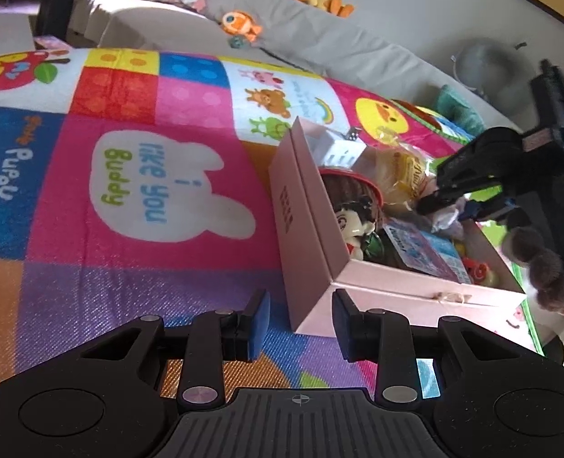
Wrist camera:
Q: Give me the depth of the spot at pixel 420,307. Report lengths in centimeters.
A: 20.4cm from the camera.
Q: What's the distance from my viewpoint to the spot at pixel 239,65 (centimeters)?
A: About 48.0cm from the camera.
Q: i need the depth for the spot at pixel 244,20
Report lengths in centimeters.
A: It's roughly 129.9cm from the lens.
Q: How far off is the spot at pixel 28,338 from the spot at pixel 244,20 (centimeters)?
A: Somewhere around 152.8cm.
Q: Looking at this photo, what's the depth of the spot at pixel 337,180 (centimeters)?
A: 25.2cm, roughly.
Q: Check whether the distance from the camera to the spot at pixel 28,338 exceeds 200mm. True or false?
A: False.
